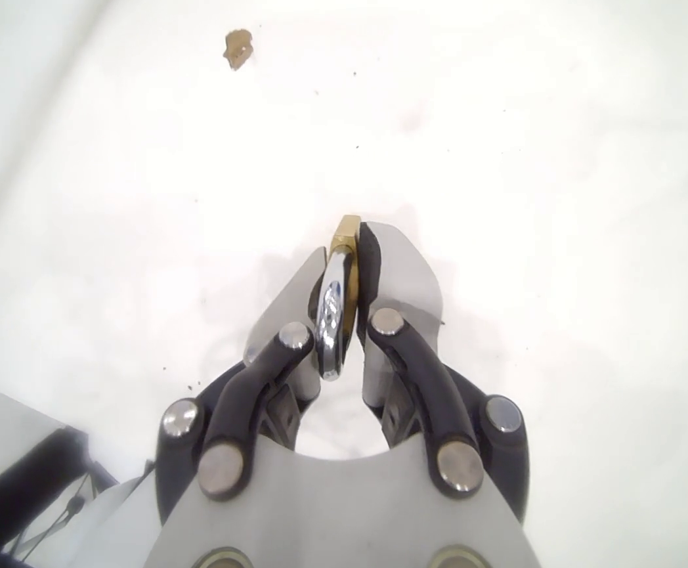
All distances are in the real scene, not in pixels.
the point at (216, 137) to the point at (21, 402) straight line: 22.3 cm.
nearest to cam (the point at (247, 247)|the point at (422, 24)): The point at (422, 24).
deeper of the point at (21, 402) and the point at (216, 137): The point at (21, 402).
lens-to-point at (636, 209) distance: 12.6 cm.
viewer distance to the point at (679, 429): 16.9 cm.
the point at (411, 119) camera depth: 12.0 cm.
